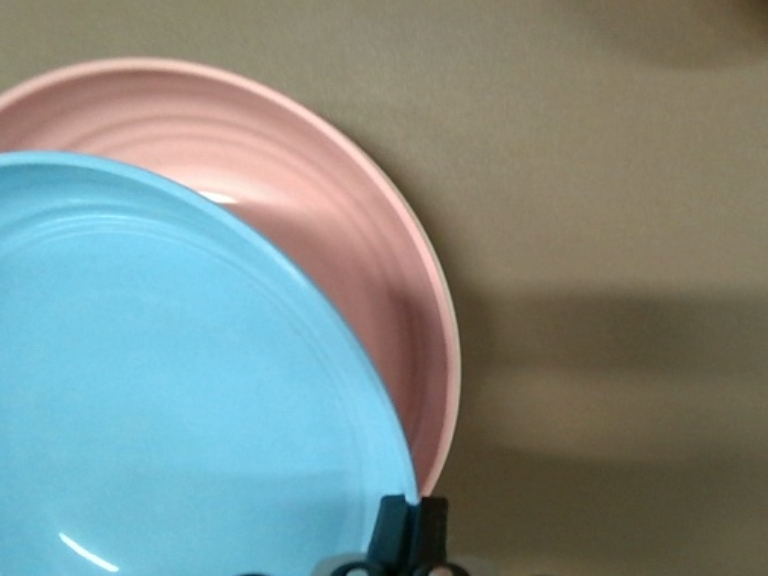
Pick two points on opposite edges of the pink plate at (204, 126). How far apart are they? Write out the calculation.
Real size ≈ 15.1 cm
Edges: (55, 71), (459, 370)
Size in pixels = √((459 − 55)² + (370 − 71)²) = 503 px
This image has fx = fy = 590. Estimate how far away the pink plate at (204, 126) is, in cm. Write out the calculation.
Distance from the camera = focal length × real size ÷ size in pixels = 590 × 15.1 ÷ 503 = 17.7 cm
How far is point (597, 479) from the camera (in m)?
0.229
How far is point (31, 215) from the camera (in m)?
0.150
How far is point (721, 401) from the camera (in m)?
0.220
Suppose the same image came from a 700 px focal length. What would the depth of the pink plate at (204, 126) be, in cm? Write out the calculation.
Distance from the camera = focal length × real size ÷ size in pixels = 700 × 15.1 ÷ 503 = 21.0 cm
